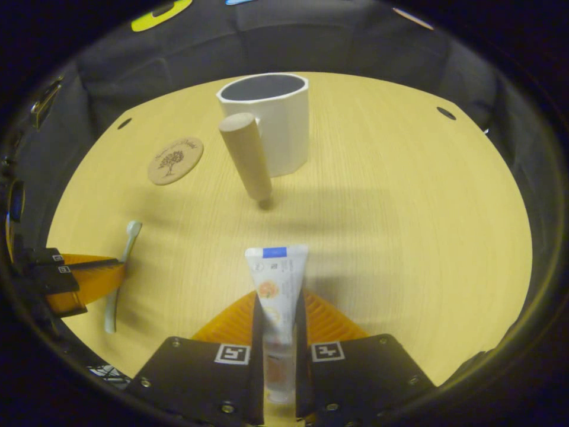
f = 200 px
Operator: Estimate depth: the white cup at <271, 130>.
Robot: 130 millimeters
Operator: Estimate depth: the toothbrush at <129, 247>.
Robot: 159 millimeters
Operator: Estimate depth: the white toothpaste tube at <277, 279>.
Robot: 125 millimeters
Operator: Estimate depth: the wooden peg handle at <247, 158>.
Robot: 106 millimeters
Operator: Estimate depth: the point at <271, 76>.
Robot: 131 millimeters
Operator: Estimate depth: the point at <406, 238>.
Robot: 147 millimeters
